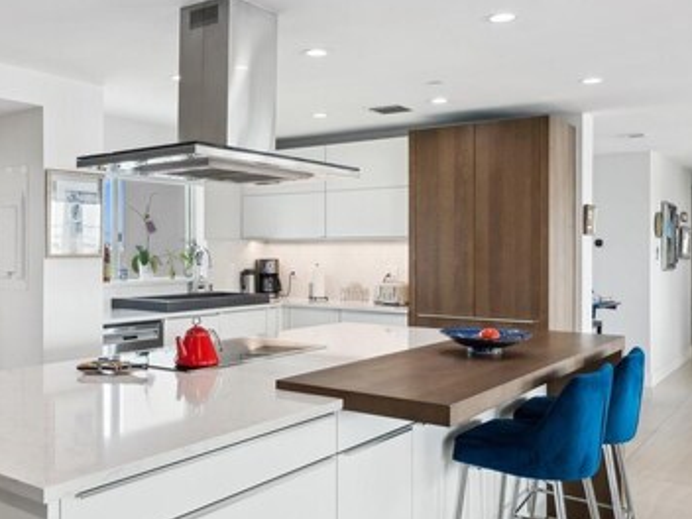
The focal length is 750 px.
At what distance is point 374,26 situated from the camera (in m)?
3.54

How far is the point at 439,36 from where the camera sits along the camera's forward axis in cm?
375

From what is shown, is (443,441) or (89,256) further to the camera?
(89,256)

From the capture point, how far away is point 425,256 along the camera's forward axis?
5.93 m

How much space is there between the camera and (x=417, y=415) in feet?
7.30

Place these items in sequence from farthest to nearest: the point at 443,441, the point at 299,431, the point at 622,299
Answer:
1. the point at 622,299
2. the point at 443,441
3. the point at 299,431

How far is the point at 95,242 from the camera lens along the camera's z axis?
462 cm

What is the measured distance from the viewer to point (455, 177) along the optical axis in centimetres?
581

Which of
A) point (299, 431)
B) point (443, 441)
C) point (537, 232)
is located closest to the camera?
point (299, 431)

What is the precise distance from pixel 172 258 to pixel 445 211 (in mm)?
2248

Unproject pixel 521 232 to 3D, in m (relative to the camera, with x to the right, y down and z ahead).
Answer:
(1.23, -0.19, 5.53)

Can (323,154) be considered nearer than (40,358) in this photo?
No

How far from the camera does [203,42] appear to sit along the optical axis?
311 centimetres

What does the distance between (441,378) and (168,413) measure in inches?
39.8

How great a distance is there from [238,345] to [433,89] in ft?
7.57

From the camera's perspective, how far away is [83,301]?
4569 millimetres

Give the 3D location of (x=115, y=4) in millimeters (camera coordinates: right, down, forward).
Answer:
(-975, -1077, 3063)

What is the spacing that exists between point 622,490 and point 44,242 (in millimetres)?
3358

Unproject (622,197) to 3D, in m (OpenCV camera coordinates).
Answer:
(2.78, -0.63, 8.08)

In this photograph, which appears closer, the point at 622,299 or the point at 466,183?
the point at 466,183

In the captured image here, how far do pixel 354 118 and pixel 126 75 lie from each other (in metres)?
2.13

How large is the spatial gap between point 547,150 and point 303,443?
12.5ft

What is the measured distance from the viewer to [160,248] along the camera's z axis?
6.03 m
